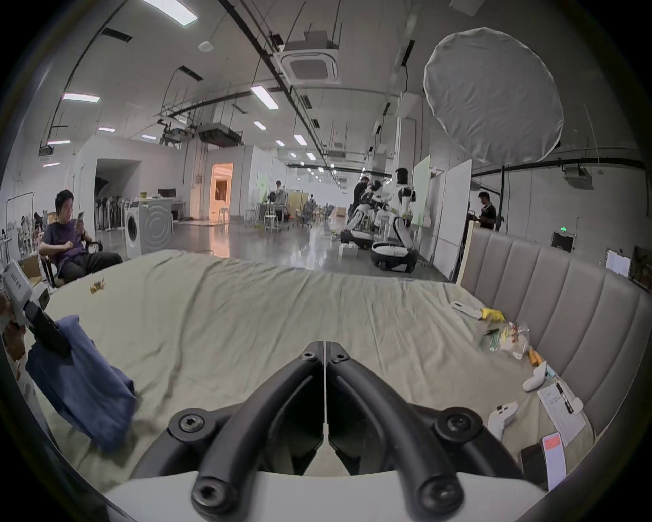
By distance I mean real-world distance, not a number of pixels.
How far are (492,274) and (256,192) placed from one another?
23.959 ft

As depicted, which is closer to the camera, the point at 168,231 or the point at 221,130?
the point at 168,231

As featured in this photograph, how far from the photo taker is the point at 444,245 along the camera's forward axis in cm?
282.2

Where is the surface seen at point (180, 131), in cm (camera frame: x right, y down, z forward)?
(-521.0, -461.8, 451.6)

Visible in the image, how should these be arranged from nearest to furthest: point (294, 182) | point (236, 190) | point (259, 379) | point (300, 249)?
point (259, 379), point (300, 249), point (236, 190), point (294, 182)

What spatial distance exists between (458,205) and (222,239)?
469.3 cm

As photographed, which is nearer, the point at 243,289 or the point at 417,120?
the point at 243,289

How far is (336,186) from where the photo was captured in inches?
268.12

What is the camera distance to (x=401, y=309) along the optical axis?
67.3cm

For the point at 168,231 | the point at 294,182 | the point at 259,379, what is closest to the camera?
the point at 259,379

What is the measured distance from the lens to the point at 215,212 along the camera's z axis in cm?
643.3

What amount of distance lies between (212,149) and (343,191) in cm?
547.8

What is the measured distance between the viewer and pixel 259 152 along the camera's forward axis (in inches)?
246.51

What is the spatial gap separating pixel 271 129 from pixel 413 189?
640.0 centimetres

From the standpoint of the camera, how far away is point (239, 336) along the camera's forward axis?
17.24 inches

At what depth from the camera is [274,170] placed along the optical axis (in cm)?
691.8

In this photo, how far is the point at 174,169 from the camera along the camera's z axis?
5338 millimetres

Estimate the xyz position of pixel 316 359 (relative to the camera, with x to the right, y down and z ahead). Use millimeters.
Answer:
(-5, 48, 86)

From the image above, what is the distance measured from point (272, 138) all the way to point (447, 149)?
256.75 inches

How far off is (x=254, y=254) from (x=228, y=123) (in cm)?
599.7

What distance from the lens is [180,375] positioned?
0.27 meters

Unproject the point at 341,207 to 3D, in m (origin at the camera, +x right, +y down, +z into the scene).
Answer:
(0.548, -1.955, 6.849)

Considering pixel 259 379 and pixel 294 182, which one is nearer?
pixel 259 379
